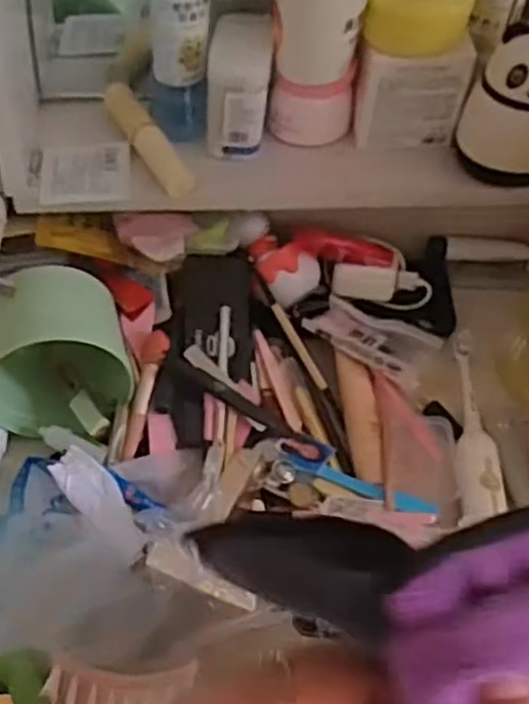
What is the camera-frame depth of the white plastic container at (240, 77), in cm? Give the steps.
Opposite edges: (242, 13), (235, 157)
Real span across the view ≈ 10.5 cm
Span in pixels = sqrt((242 - 235)^2 + (157 - 13)^2) = 144 px
Focal length ≈ 760 px
Distance = focal length * real span / span in pixels = 760 * 10.5 / 144 = 55.4 cm
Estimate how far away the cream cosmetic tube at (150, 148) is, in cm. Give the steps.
Opposite edges: (108, 86), (188, 197)
Real span across the view ≈ 10.3 cm
Span in pixels = sqrt((188 - 108)^2 + (197 - 86)^2) = 137 px
Distance = focal length * real span / span in pixels = 760 * 10.3 / 137 = 57.1 cm
